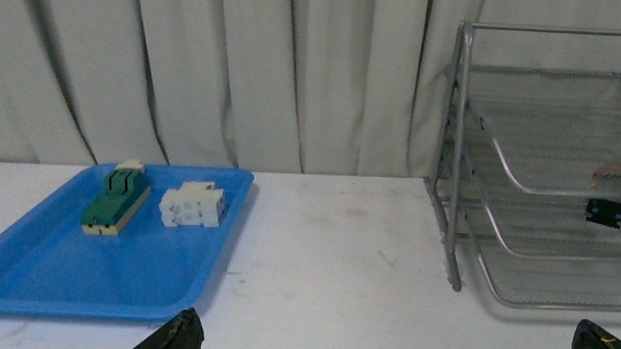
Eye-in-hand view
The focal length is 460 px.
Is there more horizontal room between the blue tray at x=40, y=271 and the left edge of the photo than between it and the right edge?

no

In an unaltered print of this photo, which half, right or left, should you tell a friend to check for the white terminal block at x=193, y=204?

left

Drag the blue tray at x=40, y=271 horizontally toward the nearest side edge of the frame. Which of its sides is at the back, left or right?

right

